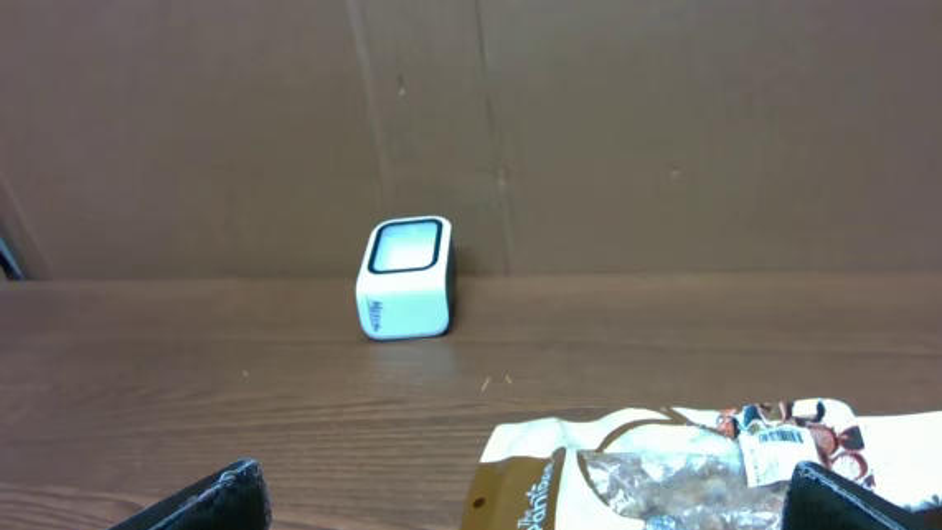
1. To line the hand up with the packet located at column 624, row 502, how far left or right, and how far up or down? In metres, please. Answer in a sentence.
To line the gripper up with the packet located at column 624, row 502, it should move 0.055 m right and 0.156 m down.
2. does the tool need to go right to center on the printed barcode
yep
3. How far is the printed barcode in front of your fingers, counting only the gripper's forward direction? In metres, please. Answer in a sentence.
Along the tool axis, the printed barcode sits beyond the tool tip by 0.175 m.
